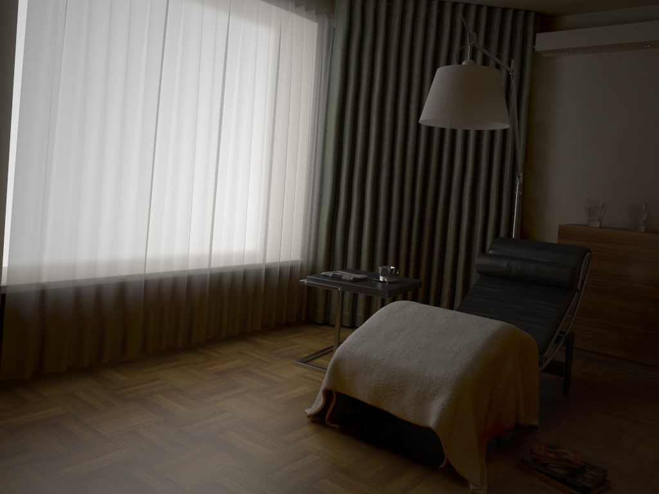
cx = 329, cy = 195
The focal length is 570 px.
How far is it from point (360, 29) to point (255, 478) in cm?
310

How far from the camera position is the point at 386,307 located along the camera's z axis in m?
2.73

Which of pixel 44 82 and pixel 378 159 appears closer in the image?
pixel 44 82

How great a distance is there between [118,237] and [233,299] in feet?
3.14

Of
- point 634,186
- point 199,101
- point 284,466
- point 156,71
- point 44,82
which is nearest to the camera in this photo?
point 284,466

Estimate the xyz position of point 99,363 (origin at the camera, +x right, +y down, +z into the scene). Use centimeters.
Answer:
(-124, 91, 307)

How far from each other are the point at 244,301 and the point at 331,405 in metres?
1.43

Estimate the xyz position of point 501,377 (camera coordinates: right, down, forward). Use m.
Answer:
(0.71, 0.76, 2.37)

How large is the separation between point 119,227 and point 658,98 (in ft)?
11.9

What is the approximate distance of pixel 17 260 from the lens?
2.63m

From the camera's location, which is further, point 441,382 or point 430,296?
point 430,296

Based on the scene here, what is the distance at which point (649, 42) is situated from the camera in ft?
12.5

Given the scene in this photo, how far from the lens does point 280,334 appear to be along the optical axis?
12.8ft

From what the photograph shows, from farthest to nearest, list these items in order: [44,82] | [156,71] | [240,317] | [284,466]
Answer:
[240,317] → [156,71] → [44,82] → [284,466]

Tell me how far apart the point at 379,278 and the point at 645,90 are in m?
2.37

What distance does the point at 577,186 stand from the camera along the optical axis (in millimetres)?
4267

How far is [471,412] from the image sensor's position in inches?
83.6

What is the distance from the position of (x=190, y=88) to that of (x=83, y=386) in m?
1.69

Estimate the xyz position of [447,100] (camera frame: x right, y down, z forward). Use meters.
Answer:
(0.56, -0.45, 2.70)

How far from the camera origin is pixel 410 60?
14.0 ft

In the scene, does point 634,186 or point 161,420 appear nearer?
point 161,420

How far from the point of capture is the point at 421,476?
2.13 m

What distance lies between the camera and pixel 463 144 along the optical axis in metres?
4.30
